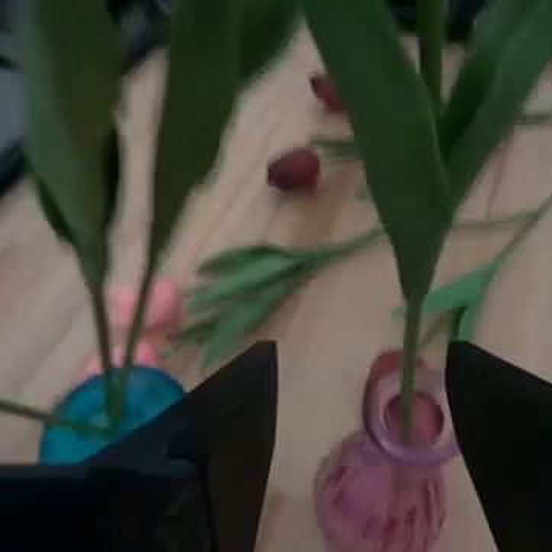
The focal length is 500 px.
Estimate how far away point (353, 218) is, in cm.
40.2
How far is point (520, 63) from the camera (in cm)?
9.5
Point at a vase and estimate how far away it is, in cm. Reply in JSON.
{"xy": [155, 390], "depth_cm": 22.7}
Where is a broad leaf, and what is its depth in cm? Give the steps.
Position in the image: (381, 89)
Edge pixels: (359, 150), (434, 124)
Apparent span = √((434 - 359)² + (150 - 124)²) = 79 px
True span ≈ 1.6 cm
Distance = focal length × true span / apparent span = 500 × 1.6 / 79 = 10.1 cm
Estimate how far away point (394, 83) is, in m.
0.092
